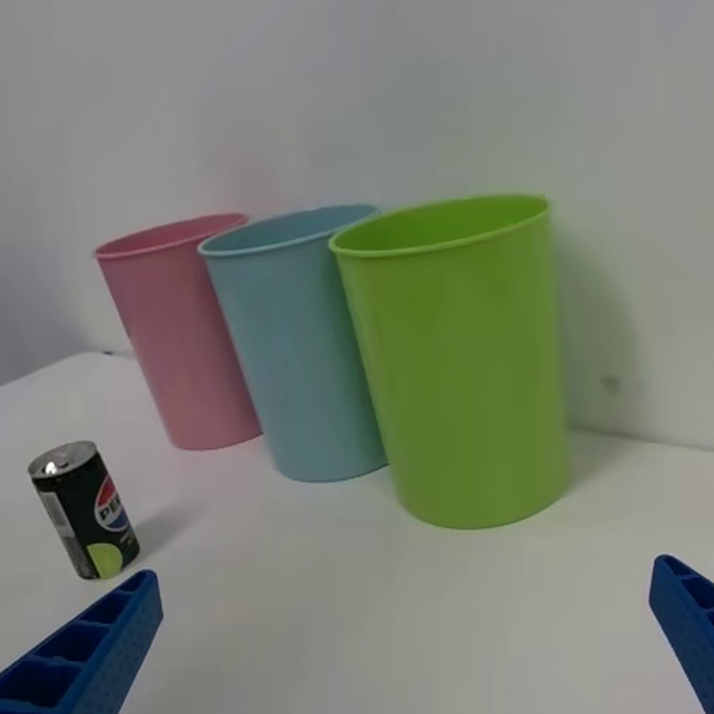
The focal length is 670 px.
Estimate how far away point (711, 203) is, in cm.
46.9
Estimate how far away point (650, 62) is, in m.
0.45
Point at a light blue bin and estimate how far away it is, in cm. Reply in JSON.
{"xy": [305, 341], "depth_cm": 55.3}
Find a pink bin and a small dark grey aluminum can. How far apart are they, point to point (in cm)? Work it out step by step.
Pink bin: pixel (181, 328), depth ≈ 65.9 cm
Small dark grey aluminum can: pixel (84, 506), depth ≈ 51.8 cm
Difference in the image plane ≈ 15.6 cm
Depth difference = 65.9 - 51.8 = 14.1 cm
Straight-line distance = sqrt(difference in the image plane^2 + depth difference^2) = sqrt(15.6^2 + 14.1^2) = 21.0 cm
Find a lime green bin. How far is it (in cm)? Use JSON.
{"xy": [460, 355], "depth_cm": 45.0}
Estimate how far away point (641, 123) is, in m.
0.47
